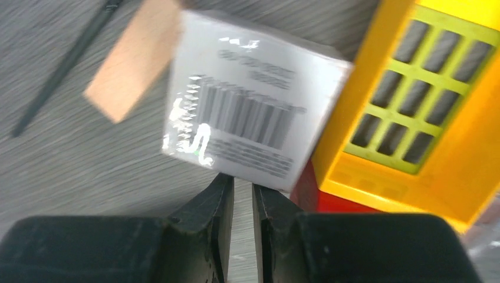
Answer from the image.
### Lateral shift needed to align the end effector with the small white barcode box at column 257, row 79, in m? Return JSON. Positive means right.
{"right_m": 0.006}

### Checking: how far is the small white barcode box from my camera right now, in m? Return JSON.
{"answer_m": 0.080}

